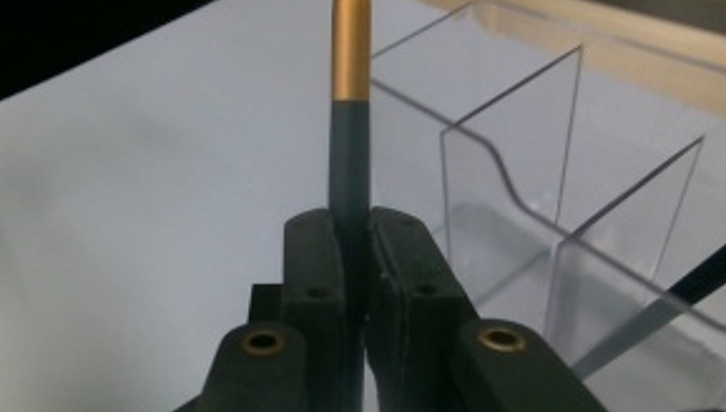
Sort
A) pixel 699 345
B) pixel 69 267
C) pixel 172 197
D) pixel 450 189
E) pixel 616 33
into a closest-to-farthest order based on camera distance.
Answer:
pixel 699 345
pixel 450 189
pixel 69 267
pixel 172 197
pixel 616 33

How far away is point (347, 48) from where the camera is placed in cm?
8.6

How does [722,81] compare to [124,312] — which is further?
[124,312]

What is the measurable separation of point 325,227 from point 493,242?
91 mm

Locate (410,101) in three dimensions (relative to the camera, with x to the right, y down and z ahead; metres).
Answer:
(0.013, -0.031, 0.165)

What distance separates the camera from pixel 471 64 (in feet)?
0.66

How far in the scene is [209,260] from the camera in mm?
268

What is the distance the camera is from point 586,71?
0.595 ft

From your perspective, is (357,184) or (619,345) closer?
(357,184)

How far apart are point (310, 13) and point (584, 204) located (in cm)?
31.2

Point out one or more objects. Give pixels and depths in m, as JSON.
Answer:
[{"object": "paintbrush", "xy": [347, 84], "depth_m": 0.086}, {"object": "organiser", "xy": [584, 174], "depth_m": 0.210}]

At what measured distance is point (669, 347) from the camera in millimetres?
128

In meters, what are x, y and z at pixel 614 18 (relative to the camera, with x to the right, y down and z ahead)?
(0.176, -0.133, 0.412)

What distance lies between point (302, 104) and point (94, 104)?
176 mm

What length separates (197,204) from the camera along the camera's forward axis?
301mm

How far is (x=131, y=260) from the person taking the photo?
0.28m

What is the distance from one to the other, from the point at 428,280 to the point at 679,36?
383 mm

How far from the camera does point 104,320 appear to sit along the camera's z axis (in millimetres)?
248
